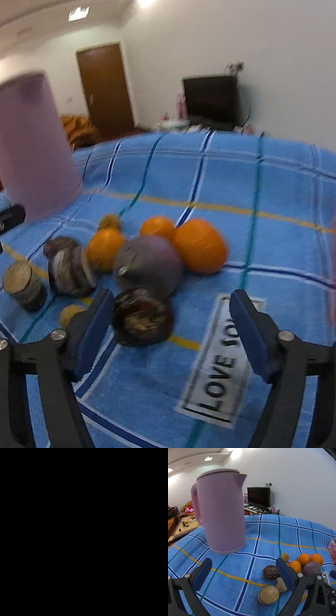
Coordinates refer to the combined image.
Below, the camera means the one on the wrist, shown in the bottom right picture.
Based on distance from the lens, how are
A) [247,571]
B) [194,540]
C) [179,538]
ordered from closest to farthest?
1. [247,571]
2. [194,540]
3. [179,538]

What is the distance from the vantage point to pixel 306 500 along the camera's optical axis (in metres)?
1.04

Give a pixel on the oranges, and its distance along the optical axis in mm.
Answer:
[304, 559], 168 mm

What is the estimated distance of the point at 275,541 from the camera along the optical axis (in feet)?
0.89

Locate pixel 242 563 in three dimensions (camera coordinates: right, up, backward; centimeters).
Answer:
(-2.4, -8.1, -18.9)

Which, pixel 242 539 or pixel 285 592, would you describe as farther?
pixel 242 539

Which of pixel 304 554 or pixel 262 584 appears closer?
pixel 262 584

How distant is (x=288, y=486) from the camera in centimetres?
120.3

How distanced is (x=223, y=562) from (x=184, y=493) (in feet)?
13.88

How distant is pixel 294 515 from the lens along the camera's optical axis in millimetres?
1328

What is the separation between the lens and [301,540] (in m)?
0.26

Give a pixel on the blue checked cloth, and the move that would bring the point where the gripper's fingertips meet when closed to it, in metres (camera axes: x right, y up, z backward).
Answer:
(233,577), offset (-0.026, -0.060, -0.025)

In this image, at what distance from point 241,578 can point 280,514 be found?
162.4 cm

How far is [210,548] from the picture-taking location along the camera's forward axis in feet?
0.75

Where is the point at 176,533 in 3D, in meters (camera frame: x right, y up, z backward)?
(-1.363, 0.003, -0.954)

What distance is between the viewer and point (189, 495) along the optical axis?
2627 millimetres

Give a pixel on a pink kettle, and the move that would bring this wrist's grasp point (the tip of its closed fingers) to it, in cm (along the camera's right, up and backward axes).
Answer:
[220, 512], offset (-5.7, 8.7, -3.8)

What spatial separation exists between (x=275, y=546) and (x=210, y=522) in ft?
0.69

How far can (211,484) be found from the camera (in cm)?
12.7

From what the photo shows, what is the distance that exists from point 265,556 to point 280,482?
1.62 m
